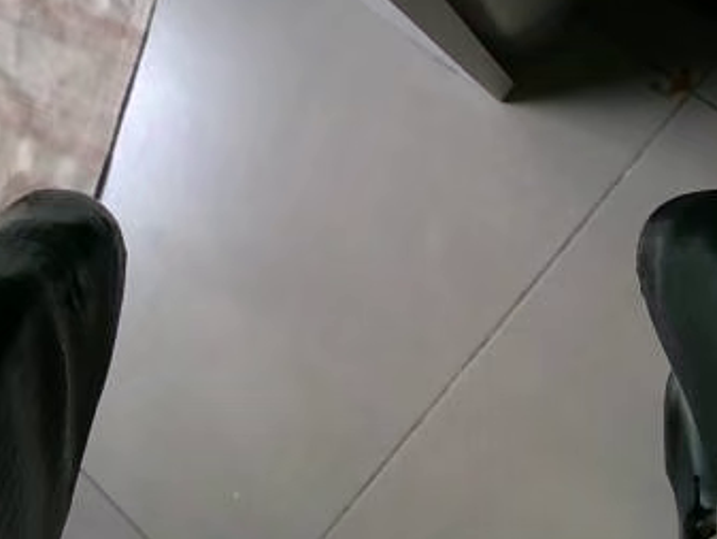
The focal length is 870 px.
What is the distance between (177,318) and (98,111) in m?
0.209

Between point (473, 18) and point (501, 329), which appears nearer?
point (473, 18)

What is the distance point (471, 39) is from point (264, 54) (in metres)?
0.288

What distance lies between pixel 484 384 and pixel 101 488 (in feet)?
1.234

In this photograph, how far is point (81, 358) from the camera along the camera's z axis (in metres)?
0.087

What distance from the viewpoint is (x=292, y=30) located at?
0.722 metres

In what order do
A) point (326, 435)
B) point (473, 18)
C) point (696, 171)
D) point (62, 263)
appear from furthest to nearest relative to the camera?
point (326, 435)
point (696, 171)
point (473, 18)
point (62, 263)

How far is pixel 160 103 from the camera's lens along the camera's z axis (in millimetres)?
772

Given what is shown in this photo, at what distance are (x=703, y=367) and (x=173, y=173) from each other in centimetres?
71.4

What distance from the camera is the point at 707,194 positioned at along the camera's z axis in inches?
3.83

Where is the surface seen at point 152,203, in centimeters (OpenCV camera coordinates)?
(-18.9, -6.2, 77.9)

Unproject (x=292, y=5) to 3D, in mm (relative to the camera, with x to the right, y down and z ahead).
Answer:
(-57, -227, 721)

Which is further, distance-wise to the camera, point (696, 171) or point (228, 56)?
point (228, 56)

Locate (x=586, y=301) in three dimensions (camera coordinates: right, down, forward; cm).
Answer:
(17.1, 2.3, 65.9)

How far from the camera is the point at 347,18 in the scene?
2.312 ft

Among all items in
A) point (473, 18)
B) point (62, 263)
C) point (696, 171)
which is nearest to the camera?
point (62, 263)

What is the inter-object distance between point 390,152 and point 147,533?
413mm

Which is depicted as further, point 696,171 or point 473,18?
point 696,171

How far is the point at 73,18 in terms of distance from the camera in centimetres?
79.6

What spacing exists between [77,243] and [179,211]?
0.698 metres

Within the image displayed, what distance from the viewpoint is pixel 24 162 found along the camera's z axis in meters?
0.820

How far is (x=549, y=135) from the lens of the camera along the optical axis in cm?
65.4

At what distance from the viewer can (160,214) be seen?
77.5 centimetres
